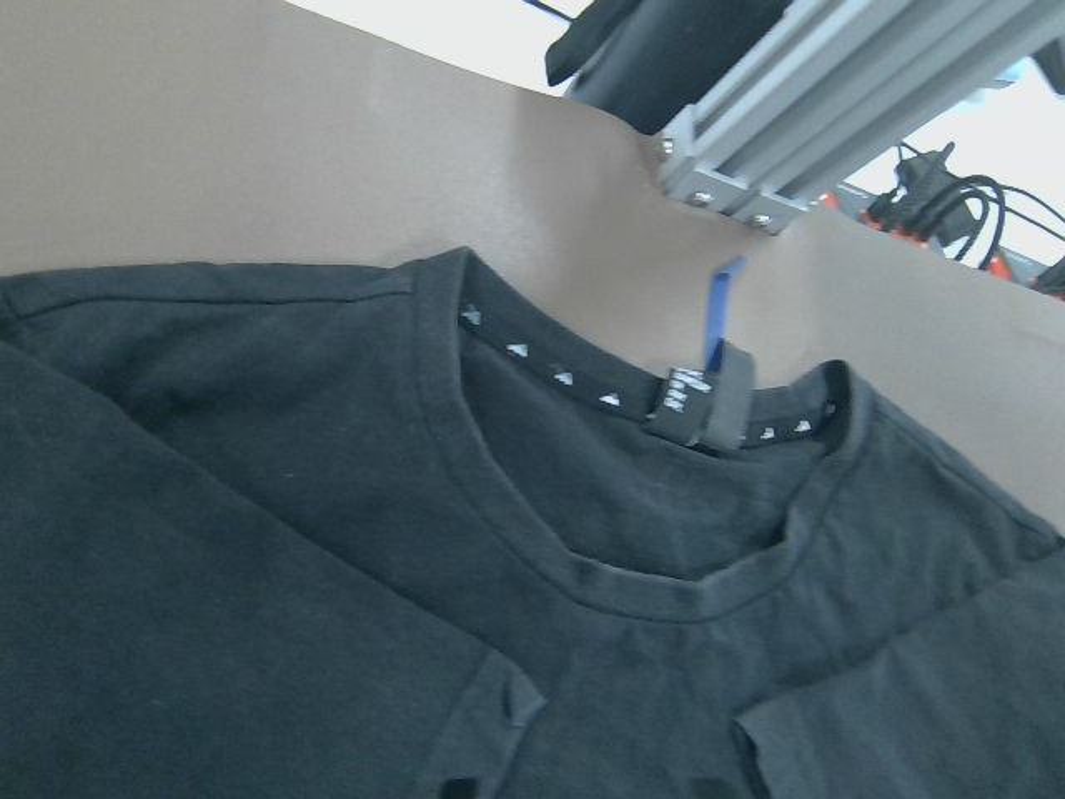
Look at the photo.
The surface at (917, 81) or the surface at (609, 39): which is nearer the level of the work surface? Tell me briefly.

It's the surface at (609, 39).

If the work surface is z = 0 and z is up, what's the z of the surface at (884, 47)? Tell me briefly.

It's 10.7 cm up.

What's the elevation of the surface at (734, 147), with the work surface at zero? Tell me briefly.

Its height is 4.2 cm.

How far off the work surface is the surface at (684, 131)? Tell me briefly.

It's 2.4 cm up.

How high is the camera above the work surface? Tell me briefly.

The camera is at 25.0 cm.

